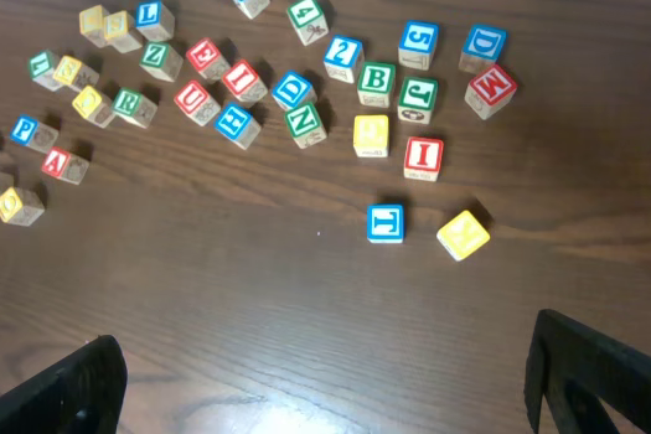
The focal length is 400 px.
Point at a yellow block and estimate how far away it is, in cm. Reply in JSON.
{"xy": [464, 236], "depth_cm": 32.8}
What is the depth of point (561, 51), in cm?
36.8
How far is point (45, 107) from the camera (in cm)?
49.5
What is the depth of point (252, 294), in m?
0.391
